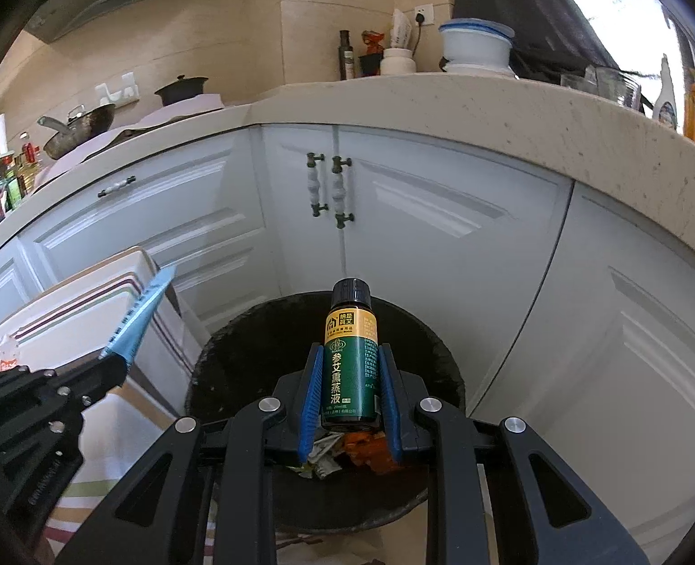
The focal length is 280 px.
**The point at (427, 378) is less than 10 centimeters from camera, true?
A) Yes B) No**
B)

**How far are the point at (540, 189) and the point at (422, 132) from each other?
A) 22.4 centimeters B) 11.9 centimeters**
B)

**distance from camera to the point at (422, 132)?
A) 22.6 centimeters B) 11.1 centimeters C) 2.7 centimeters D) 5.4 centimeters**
A)

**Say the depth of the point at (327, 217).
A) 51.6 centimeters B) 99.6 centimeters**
A)

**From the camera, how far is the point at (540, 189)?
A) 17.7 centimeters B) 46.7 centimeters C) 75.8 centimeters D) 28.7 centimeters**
A)

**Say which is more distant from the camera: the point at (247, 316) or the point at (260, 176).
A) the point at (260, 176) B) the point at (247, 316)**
A)

